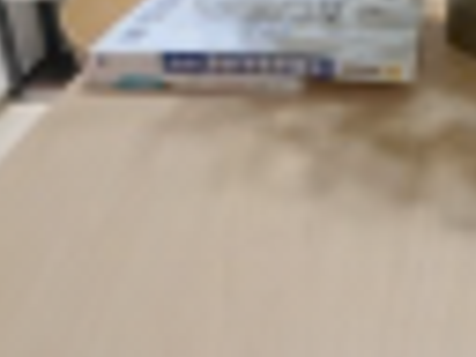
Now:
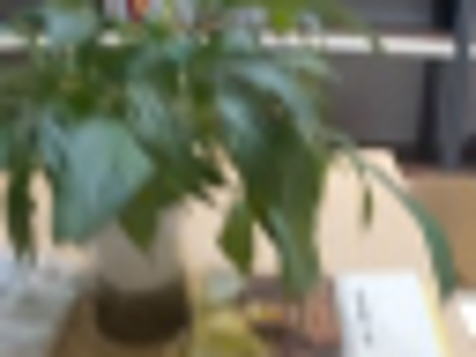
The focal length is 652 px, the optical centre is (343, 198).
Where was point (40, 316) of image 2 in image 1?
[398, 24]
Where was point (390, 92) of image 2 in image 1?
out of view
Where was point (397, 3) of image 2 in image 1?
out of view
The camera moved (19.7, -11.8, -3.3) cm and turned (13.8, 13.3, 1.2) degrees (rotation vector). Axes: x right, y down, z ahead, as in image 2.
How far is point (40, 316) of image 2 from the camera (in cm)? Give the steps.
Match in image 1: (398, 24)
Lens distortion: too large to triangulate
Depth by eye ~ 53.4 cm
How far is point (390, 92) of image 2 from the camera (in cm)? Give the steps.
Match in image 1: out of view, so can't triangulate
Depth by eye ~ 212.8 cm
